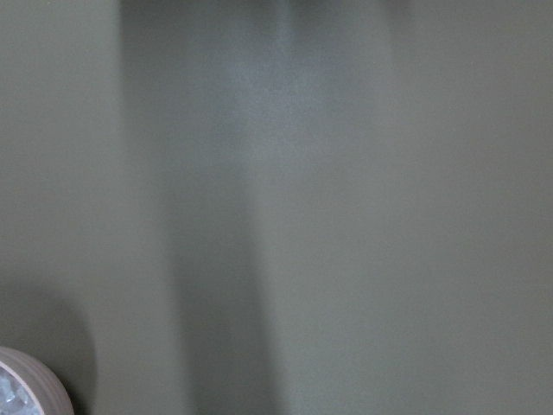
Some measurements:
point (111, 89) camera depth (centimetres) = 45.8
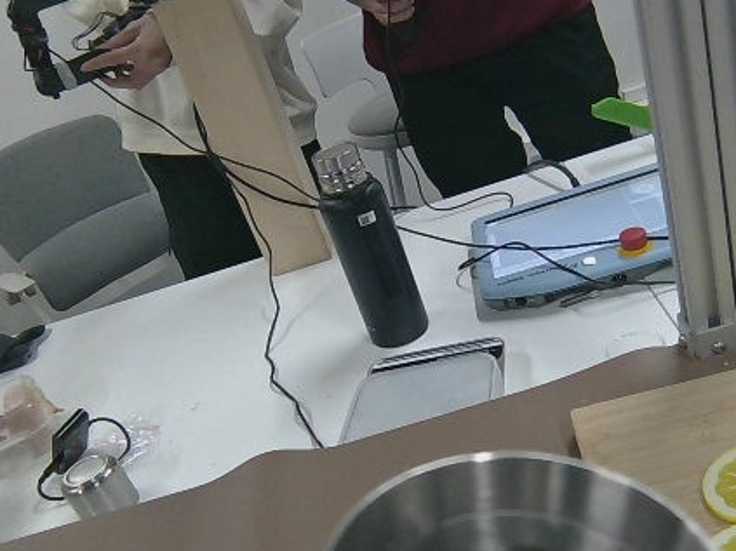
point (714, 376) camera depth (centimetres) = 49.9
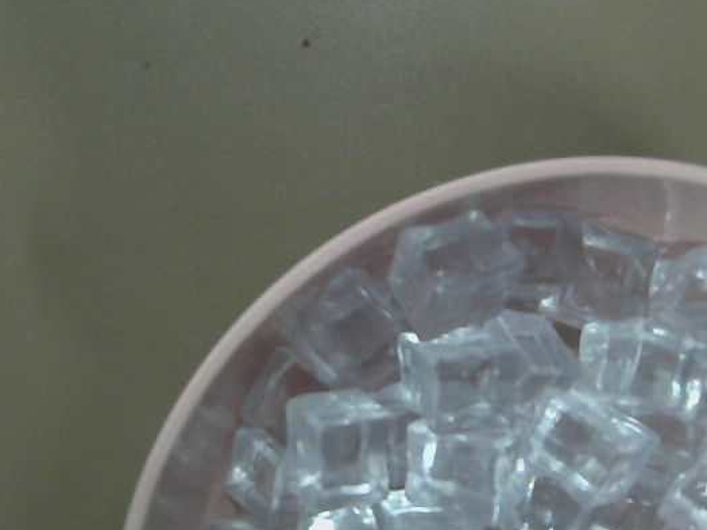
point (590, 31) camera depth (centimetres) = 22.2
